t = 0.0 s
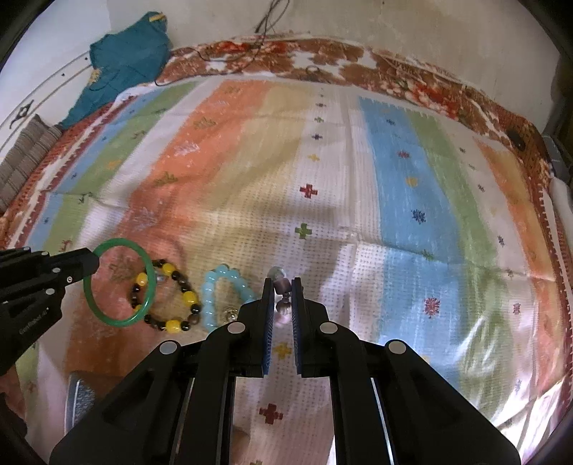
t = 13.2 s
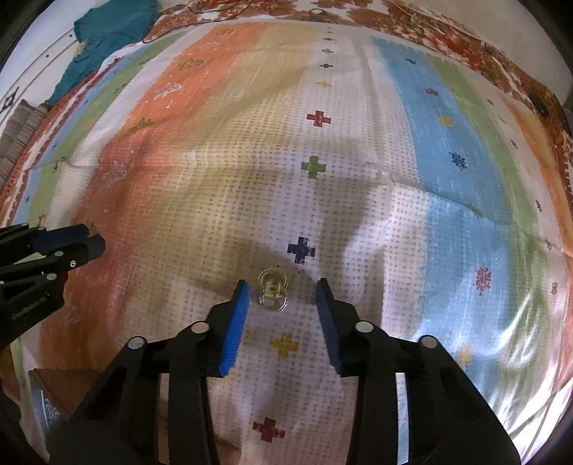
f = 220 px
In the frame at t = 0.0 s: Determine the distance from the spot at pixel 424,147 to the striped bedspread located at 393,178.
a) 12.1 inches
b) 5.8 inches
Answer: b
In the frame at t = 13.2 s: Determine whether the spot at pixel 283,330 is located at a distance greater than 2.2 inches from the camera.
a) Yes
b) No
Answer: a
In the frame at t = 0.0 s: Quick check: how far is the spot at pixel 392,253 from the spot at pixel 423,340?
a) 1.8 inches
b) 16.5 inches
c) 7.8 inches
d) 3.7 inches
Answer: d
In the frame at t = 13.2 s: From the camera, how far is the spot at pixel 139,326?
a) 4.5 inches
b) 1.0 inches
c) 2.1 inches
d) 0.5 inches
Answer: a
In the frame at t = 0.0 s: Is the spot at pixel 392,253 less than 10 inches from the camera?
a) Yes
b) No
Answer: a
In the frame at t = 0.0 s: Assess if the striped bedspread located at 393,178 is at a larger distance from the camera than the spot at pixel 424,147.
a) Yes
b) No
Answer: b
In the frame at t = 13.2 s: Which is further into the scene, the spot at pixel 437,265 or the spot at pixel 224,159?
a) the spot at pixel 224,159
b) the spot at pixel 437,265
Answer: a
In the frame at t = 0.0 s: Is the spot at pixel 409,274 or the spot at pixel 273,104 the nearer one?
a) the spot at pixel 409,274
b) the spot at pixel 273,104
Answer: a
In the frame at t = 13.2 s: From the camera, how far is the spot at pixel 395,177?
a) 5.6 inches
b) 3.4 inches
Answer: a
